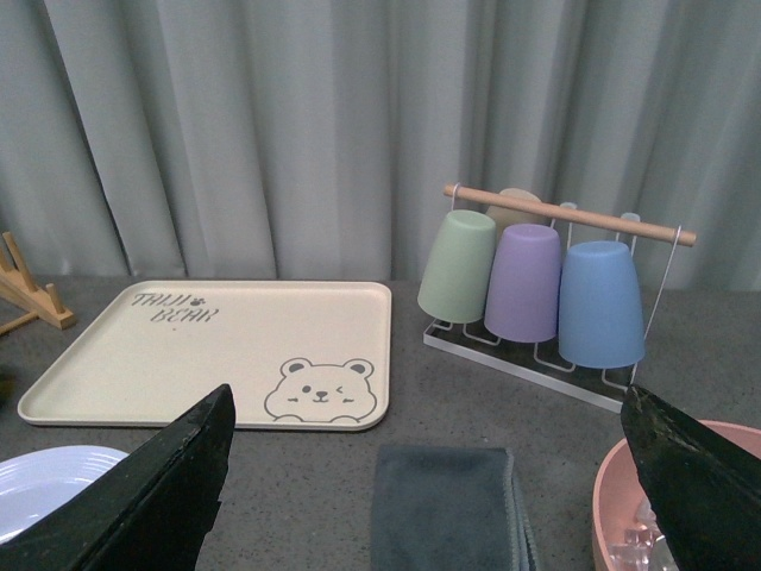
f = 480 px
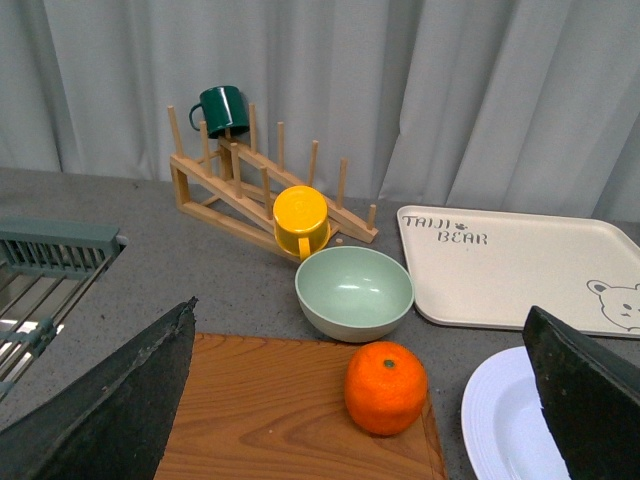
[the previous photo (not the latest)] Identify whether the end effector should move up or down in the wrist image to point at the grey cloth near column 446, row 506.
down
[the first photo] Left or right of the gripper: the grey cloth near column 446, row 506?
right
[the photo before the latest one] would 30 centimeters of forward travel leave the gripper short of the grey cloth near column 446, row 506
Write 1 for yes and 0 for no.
0
